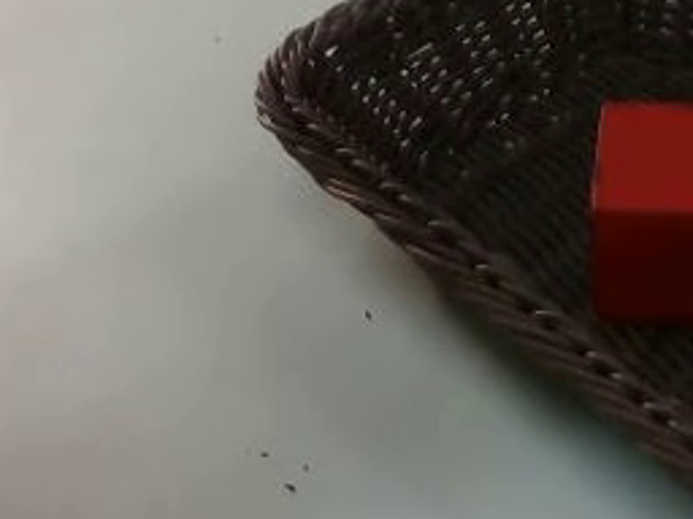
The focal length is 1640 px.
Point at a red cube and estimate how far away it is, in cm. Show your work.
Position in the image: (672, 187)
Edges: (672, 104), (672, 320)
Apparent size = 320 - 104 = 216 px
Real size: about 6.8 cm
Depth = focal length * real size / apparent size = 1640 * 6.8 / 216 = 51.6 cm
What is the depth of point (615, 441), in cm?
51.4
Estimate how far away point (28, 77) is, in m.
0.654
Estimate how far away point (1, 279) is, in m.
0.577
